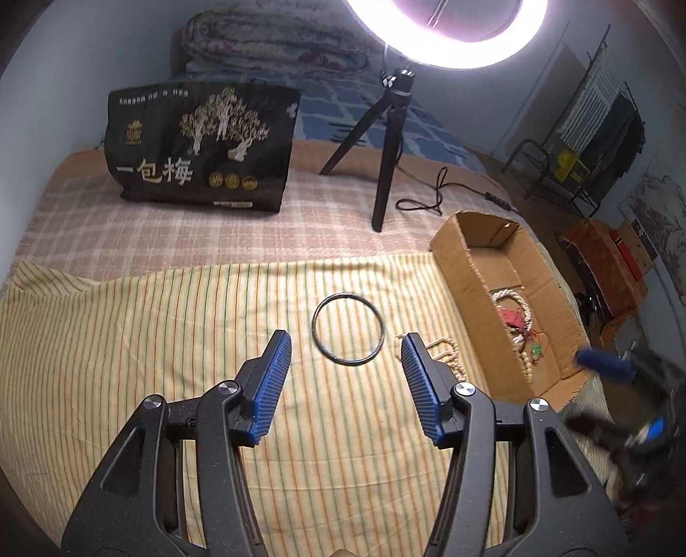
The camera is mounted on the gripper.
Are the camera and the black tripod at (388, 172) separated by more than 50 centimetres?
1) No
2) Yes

1) No

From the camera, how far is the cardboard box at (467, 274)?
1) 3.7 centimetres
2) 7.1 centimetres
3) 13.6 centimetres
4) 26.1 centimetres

4) 26.1 centimetres

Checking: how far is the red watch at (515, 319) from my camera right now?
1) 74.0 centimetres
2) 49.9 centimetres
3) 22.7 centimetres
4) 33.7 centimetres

3) 22.7 centimetres

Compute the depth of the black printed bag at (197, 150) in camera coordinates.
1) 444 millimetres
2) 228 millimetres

2) 228 millimetres

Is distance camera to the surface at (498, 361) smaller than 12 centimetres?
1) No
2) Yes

1) No

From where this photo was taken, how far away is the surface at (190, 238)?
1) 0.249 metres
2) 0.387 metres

1) 0.249 metres

